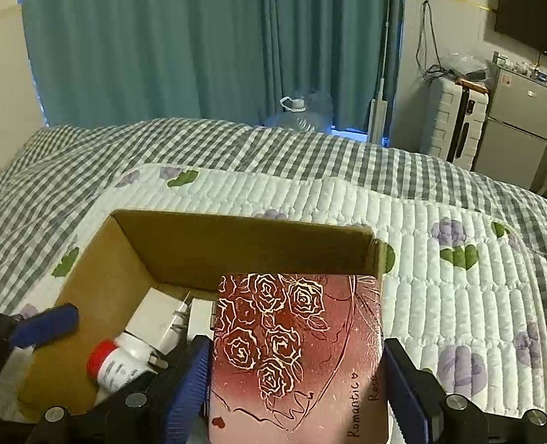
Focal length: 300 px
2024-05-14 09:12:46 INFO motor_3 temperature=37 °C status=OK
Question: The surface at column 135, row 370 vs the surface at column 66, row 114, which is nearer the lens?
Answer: surface at column 135, row 370

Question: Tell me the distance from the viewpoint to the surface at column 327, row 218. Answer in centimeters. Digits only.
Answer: 33.0

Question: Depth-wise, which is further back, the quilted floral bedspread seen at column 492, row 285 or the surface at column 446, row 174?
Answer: surface at column 446, row 174

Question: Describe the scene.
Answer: A gripper holds a red, rose-patterned item over an open brown box on a bed with a quilted floral cover. The box holds a few white items, one with a red cap. Behind the bed are curtains, a large clear water bottle, a light-coloured suitcase and a small grey fridge.

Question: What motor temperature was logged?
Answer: 37 °C

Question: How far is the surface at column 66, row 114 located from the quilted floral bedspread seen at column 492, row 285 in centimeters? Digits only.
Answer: 118.6

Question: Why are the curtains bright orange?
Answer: They aren't orange; they're blue-green.

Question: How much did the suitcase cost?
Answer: I can't tell its price from the photo.

